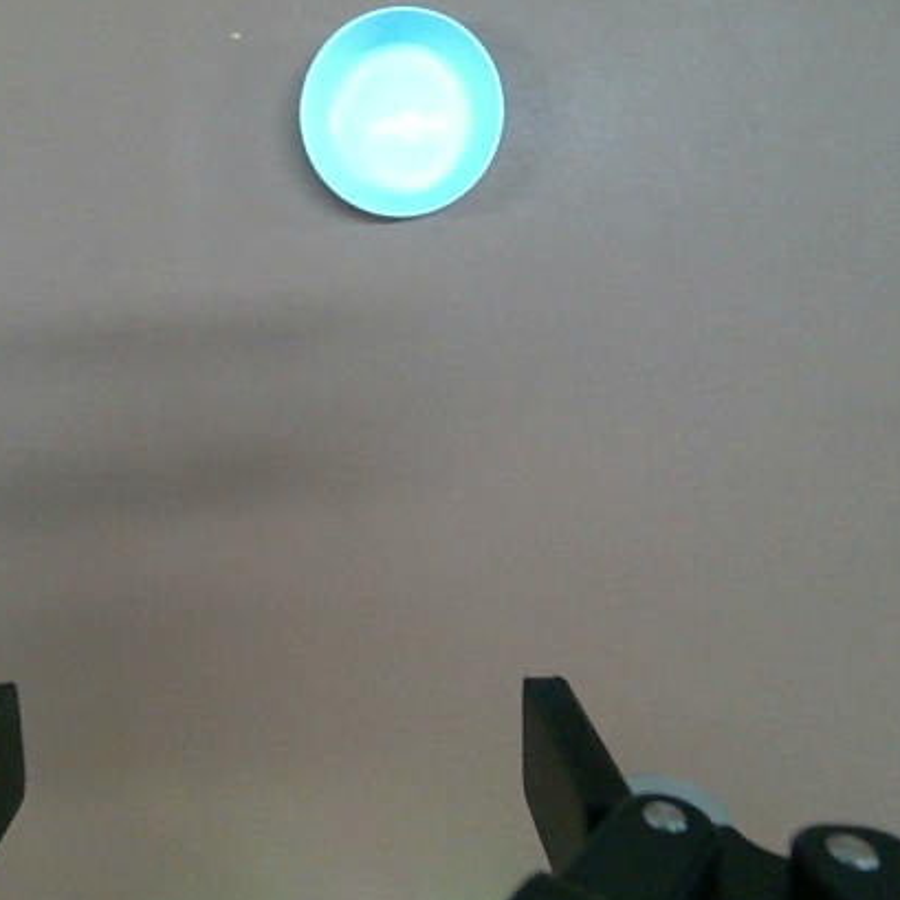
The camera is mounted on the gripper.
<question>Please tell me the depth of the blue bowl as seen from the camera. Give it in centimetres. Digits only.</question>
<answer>53.5</answer>
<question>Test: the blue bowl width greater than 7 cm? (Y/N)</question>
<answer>Y</answer>
